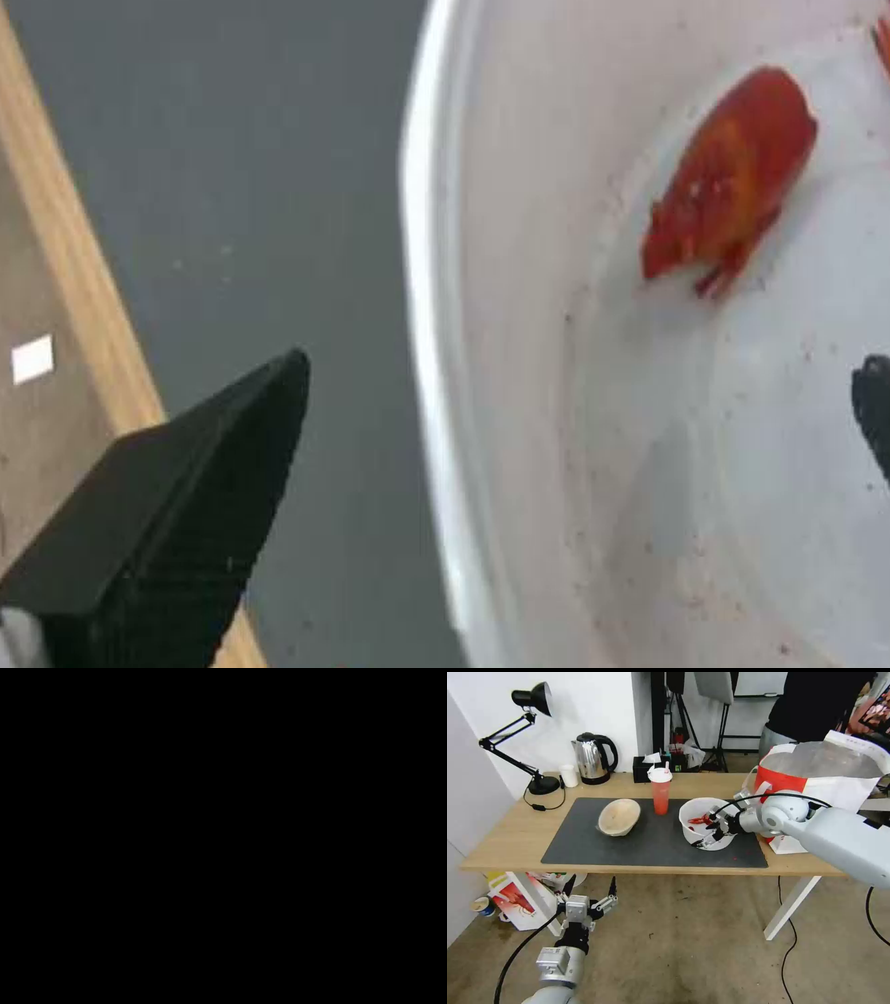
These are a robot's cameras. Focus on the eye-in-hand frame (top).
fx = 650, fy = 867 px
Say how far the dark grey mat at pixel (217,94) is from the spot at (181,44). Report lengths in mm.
roughly 20 millimeters
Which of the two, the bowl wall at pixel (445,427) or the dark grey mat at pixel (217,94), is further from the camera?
the dark grey mat
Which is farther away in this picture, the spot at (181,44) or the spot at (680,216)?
the spot at (181,44)
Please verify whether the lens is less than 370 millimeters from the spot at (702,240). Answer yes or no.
yes
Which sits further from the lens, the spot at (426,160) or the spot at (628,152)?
the spot at (628,152)
